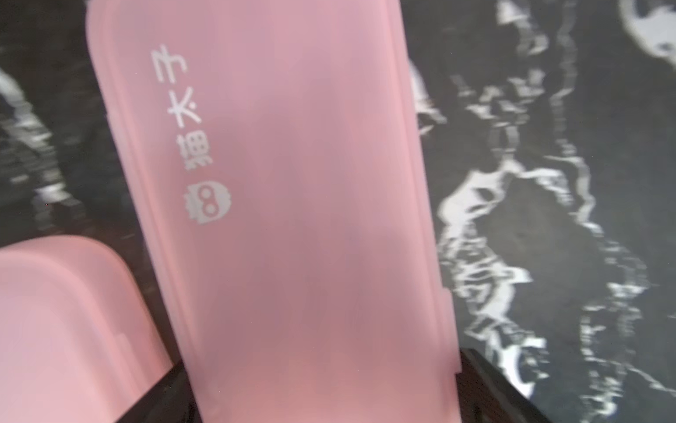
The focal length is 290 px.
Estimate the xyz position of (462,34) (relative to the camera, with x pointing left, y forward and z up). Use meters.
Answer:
(-0.040, 0.093, 0.053)

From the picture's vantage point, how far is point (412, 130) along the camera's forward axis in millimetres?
96

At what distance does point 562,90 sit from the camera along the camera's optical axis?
0.099 meters

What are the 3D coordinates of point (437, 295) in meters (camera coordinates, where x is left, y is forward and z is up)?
(-0.035, 0.107, -0.028)

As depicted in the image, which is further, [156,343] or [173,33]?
[156,343]

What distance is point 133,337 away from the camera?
0.329 ft

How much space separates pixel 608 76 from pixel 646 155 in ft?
0.101

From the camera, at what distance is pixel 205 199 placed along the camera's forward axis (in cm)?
8.9

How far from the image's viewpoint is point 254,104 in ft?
0.281

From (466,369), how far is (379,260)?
3.9cm

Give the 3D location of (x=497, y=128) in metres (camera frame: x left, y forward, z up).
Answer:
(-0.054, 0.100, 0.027)

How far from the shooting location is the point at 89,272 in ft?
0.313

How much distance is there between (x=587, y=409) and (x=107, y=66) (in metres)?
0.208

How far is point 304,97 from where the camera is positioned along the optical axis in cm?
8.7

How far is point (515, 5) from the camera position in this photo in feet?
0.304

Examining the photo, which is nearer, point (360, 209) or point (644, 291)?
point (360, 209)

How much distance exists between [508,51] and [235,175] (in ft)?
0.313

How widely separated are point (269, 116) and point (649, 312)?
159 millimetres

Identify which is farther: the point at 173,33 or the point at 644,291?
the point at 644,291

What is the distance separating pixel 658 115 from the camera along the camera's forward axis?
0.341 ft
